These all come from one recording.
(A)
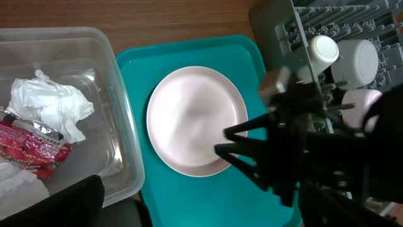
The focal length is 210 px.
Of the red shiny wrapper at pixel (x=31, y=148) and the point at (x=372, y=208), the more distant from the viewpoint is the point at (x=372, y=208).
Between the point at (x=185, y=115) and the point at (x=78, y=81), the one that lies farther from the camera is the point at (x=185, y=115).
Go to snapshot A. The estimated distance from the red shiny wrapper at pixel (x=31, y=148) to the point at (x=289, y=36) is 43.5 cm.
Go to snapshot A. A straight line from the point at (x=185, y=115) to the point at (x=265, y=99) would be 18.5 cm long.
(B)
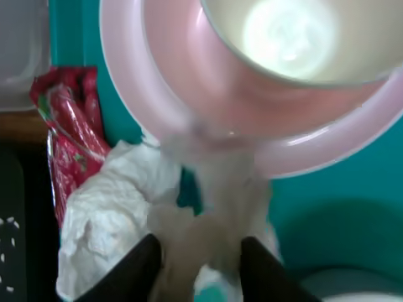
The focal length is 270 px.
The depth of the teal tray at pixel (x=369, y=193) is 16.1 cm.
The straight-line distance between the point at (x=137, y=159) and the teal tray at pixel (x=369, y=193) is 13.9 cm.
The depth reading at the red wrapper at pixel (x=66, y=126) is 16.7 cm.
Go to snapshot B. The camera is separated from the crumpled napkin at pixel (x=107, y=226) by 13.4 cm.
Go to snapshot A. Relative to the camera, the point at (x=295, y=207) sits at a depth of 42.7 cm.
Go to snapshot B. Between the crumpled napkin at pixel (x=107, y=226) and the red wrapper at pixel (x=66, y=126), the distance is 7.2 cm.
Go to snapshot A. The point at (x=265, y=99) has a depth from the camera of 19.1 cm.
